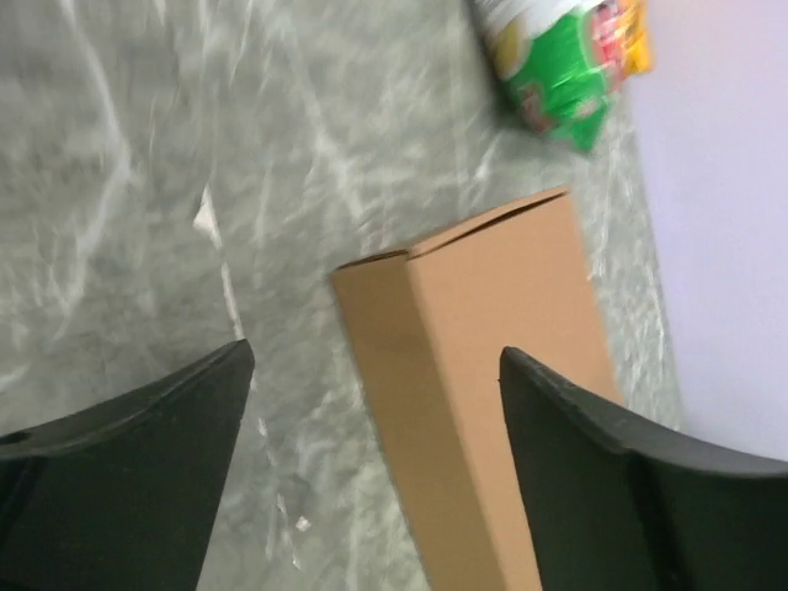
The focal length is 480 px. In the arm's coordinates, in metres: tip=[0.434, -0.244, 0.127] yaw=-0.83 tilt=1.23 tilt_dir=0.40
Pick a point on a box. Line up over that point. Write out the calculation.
Box: at (434, 307)
Spot straight below the gripper: (223, 370)
Gap right in the picture ≈ 0.076 m
Gap up in the picture ≈ 0.032 m
Picture right, in the arm's axes = (cos(yaw), sin(yaw)) = (cos(-0.83), sin(-0.83)) = (0.675, -0.738)
Picture up, in the arm's axes = (-sin(yaw), cos(yaw)) = (0.738, 0.675)
Move = gap right × picture right + gap up × picture up = 0.076 × (0.675, -0.738) + 0.032 × (0.738, 0.675) = (0.075, -0.034) m
New position = tip + move = (0.434, -0.244) + (0.075, -0.034) = (0.509, -0.278) m
Distance to move = √(0.075² + (-0.034)²) = 0.082 m
Already lined up (within 0.02 m)? 0.082 ≥ 0.02, so no
